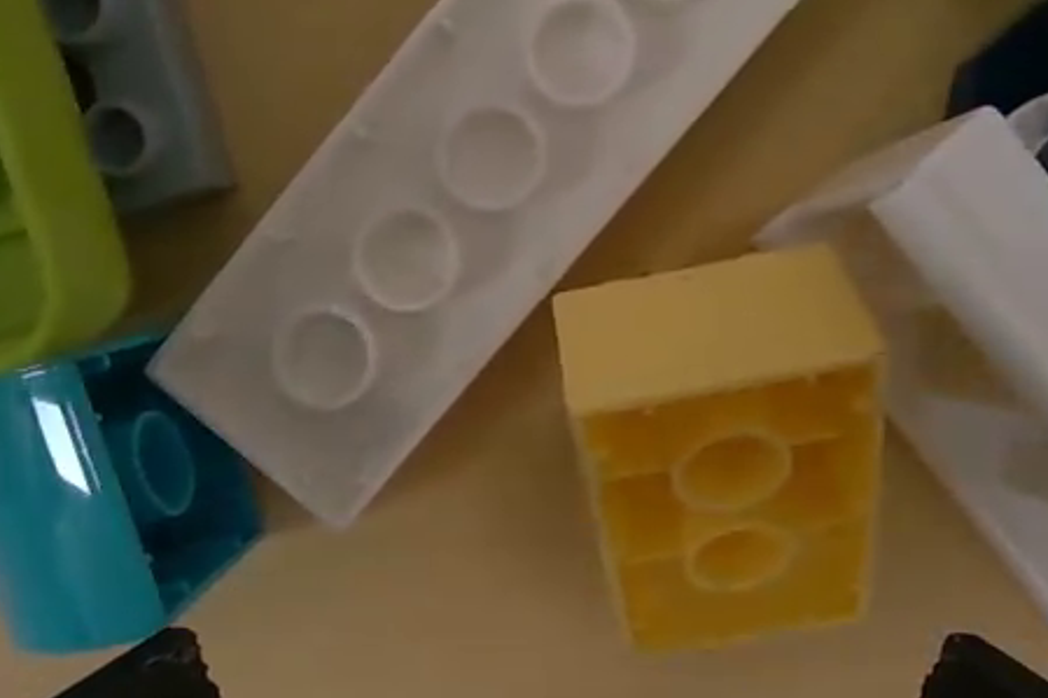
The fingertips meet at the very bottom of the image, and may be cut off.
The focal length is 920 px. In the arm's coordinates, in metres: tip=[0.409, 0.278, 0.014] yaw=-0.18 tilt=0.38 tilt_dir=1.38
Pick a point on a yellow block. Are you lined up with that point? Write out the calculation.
Yellow block: pixel (734, 507)
Going straight down, the gripper lands at: (564, 579)
Offset right in the image ~ 0.019 m
Offset up in the image ~ 0.016 m
Image right, in the arm's axes = (cos(yaw), sin(yaw)) = (cos(-0.18), sin(-0.18)) = (0.984, -0.179)
Image up, in the arm's axes = (-sin(yaw), cos(yaw)) = (0.179, 0.984)
Move = offset right * image right + offset up * image up = 0.019 * (0.984, -0.179) + 0.016 * (0.179, 0.984) = (0.022, 0.012) m
Goal = tip + move = (0.409, 0.278) + (0.022, 0.012) = (0.431, 0.290) m
Distance to move = sqrt(0.022**2 + 0.012**2) = 0.025 m
Lined up (within 0.02 m)? 0.025 >= 0.02, so no
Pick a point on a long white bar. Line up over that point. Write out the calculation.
Long white bar: pixel (509, 148)
Going straight down, the gripper lands at: (564, 579)
Offset right in the image ~ -0.006 m
Offset up in the image ~ 0.058 m
Image right, in the arm's axes = (cos(yaw), sin(yaw)) = (cos(-0.18), sin(-0.18)) = (0.984, -0.179)
Image up, in the arm's axes = (-sin(yaw), cos(yaw)) = (0.179, 0.984)
Move = offset right * image right + offset up * image up = -0.006 * (0.984, -0.179) + 0.058 * (0.179, 0.984) = (0.004, 0.058) m
Goal = tip + move = (0.409, 0.278) + (0.004, 0.058) = (0.413, 0.336) m
Distance to move = sqrt(0.004**2 + 0.058**2) = 0.058 m
Lined up already (within 0.02 m)? 0.058 >= 0.02, so no
